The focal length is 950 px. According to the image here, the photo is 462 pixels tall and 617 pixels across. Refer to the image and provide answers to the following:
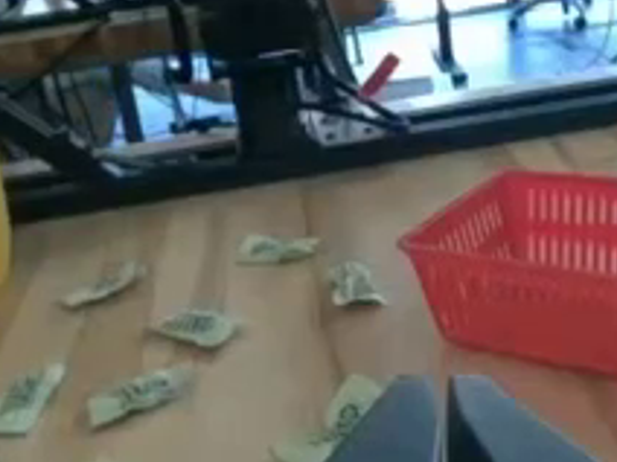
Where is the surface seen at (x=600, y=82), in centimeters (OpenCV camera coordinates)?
(25.5, -12.9, 81.4)

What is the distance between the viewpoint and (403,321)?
498mm

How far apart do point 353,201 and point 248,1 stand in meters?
0.168

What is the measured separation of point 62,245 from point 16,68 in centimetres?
117.9

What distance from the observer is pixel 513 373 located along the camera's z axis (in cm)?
43.0

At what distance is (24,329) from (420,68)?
3487 millimetres

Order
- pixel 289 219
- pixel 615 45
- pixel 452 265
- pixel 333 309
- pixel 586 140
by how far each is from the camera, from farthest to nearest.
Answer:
pixel 615 45
pixel 586 140
pixel 289 219
pixel 333 309
pixel 452 265

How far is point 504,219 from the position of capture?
516 millimetres

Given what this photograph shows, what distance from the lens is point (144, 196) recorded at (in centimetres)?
75.4

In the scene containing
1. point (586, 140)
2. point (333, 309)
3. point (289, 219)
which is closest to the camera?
point (333, 309)

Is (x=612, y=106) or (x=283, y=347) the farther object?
(x=612, y=106)

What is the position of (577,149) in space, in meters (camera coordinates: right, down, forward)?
(0.207, -0.062, 0.715)

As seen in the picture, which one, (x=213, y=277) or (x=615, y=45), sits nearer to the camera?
(x=213, y=277)

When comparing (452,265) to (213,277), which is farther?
(213,277)

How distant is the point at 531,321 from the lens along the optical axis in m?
0.421

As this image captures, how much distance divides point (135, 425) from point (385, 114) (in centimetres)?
41.5

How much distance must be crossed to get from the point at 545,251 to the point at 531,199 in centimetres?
3.0

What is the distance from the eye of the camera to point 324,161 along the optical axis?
0.756 metres

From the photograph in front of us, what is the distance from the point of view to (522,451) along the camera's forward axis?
0.268 feet

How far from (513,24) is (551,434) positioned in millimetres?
4471

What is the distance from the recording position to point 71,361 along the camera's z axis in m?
0.517

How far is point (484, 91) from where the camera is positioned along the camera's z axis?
2.804 ft

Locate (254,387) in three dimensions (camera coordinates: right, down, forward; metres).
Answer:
(-0.025, 0.076, 0.458)
